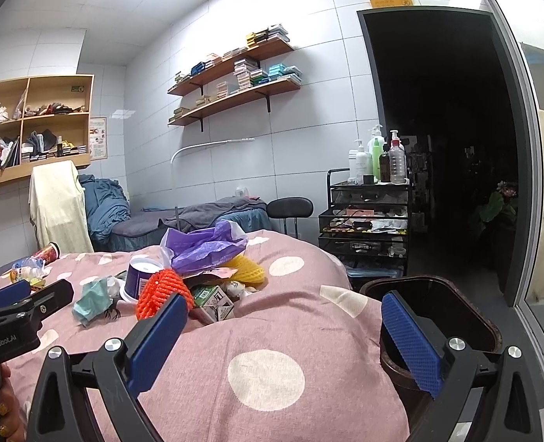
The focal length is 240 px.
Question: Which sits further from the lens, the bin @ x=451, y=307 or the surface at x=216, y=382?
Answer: My answer is the bin @ x=451, y=307.

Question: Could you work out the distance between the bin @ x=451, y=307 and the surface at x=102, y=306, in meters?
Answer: approx 0.642 m

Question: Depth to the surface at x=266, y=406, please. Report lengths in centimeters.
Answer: Estimated at 14.8 cm.

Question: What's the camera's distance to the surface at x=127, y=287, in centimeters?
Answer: Estimated at 34.9 cm.

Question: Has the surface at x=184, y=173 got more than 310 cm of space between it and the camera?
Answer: No

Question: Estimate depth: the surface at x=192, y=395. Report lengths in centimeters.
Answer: The surface at x=192, y=395 sits about 15.2 cm away.

